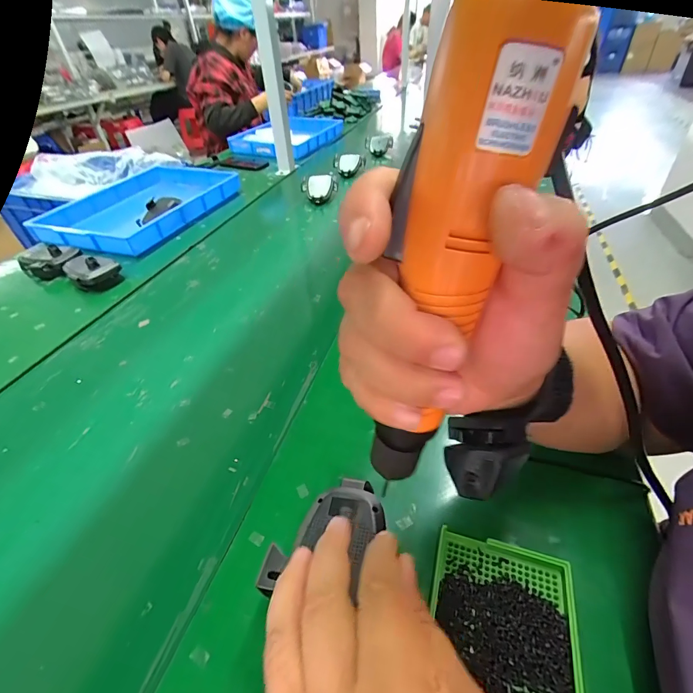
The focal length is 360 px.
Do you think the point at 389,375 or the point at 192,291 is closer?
the point at 389,375

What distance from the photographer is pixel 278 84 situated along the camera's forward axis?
0.873m

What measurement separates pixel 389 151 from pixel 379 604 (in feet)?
3.969

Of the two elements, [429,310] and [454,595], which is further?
[454,595]

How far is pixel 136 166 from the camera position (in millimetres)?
1204

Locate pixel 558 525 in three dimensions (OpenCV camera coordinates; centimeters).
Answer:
(17.3, 14.7, 29.5)

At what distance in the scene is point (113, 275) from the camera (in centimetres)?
64.9

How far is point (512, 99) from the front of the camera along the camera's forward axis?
9.4 cm

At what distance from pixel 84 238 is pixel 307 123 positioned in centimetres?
93.8

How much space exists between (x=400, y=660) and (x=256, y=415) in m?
0.317

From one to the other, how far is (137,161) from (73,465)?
116.3cm

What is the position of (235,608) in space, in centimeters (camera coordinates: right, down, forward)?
(-8.5, 20.0, 27.5)

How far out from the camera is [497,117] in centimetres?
9.7

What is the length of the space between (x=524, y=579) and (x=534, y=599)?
0.013m

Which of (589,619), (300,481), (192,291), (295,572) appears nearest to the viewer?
(295,572)

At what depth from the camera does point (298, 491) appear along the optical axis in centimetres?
33.8

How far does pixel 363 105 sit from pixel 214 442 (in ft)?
4.993

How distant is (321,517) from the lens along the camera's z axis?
0.850 feet

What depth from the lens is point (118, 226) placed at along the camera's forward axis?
0.897m

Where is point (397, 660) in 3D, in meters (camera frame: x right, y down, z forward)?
(0.019, 0.115, 0.131)

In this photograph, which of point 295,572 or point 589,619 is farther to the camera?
point 589,619

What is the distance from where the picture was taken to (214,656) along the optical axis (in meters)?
0.254

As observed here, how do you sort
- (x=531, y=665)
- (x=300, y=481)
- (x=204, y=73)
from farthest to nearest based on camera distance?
(x=204, y=73) → (x=300, y=481) → (x=531, y=665)
